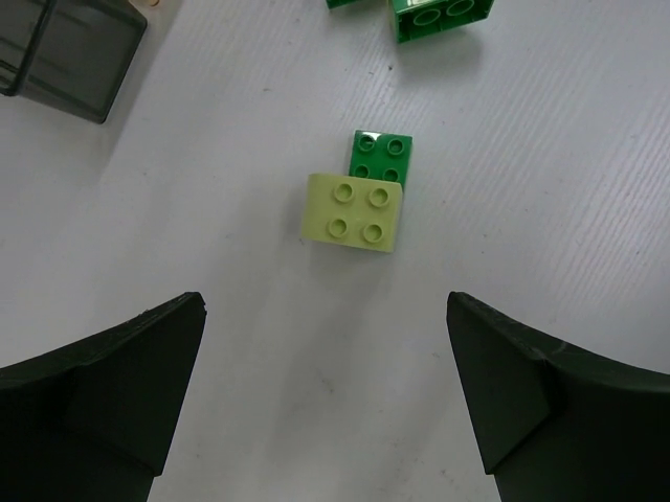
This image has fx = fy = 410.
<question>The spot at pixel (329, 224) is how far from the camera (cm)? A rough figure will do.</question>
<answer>18 cm</answer>
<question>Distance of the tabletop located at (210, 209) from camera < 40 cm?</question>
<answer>yep</answer>
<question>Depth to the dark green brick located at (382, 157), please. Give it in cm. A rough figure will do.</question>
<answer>22 cm</answer>
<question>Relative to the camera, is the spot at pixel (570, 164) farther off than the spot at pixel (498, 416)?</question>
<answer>yep</answer>
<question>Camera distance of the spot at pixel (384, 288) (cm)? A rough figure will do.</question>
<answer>23 cm</answer>
